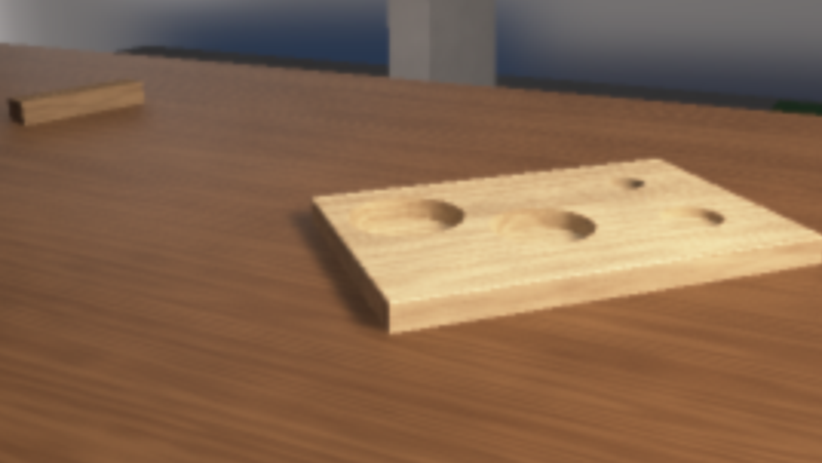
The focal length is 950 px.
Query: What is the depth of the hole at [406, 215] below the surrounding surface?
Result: 0.3 in
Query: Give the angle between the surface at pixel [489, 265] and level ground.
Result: 0 deg
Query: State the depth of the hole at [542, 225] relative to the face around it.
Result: 0.3 in
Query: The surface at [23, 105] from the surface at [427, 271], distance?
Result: 12.1 in
